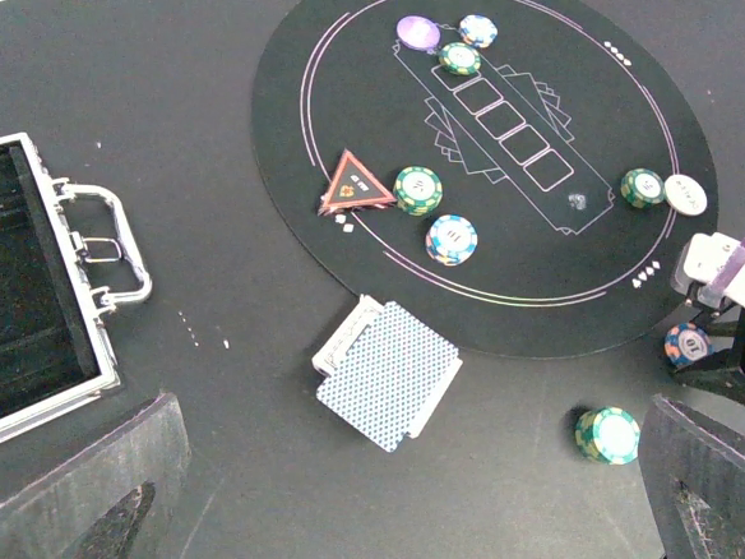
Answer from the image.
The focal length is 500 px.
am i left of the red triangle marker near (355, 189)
Nope
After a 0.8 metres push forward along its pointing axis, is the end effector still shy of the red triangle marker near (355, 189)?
Nope
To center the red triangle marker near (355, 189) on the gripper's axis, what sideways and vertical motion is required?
Left by 0.052 metres, then down by 0.062 metres
